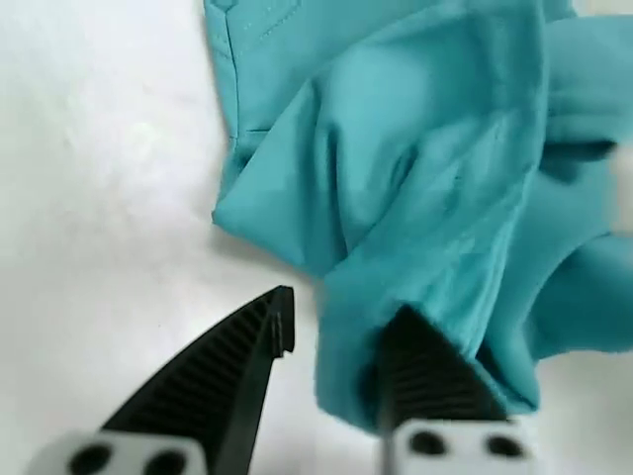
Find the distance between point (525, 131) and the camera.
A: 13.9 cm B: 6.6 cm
A
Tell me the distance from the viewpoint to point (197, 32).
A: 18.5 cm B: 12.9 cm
A
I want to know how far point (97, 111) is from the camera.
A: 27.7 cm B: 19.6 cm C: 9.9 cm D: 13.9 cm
B
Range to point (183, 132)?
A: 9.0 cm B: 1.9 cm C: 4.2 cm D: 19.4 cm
D
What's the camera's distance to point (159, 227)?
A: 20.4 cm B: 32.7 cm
A
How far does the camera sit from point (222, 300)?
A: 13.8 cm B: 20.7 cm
B
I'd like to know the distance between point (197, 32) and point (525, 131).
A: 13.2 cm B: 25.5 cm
A
